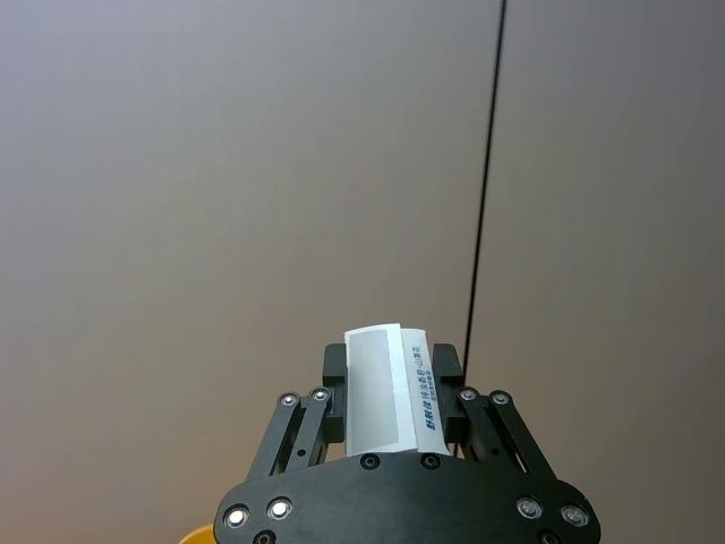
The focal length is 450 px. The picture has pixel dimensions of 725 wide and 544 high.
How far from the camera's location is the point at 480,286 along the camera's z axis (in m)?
0.35

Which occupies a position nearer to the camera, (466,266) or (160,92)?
(160,92)

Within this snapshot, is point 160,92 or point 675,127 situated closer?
point 160,92

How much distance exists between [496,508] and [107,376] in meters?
0.30

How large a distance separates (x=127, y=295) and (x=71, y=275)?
0.04 m

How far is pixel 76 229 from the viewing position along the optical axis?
0.977ft

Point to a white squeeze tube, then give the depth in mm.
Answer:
(380, 397), 153 mm

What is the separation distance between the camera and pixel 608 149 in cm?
33.9

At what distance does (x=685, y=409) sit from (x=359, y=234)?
1.108 ft

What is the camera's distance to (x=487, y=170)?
33.1cm

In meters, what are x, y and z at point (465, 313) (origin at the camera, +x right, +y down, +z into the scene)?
(0.079, 0.032, 0.351)

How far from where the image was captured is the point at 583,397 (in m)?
0.38

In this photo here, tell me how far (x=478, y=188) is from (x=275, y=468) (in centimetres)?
25.9

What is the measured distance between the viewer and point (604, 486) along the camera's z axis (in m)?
0.40

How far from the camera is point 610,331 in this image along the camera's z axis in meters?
0.37

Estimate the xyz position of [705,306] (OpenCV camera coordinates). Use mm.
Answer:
(293, 30, 378)

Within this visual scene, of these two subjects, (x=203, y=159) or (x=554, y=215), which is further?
(x=554, y=215)

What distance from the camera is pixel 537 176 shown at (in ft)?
1.10
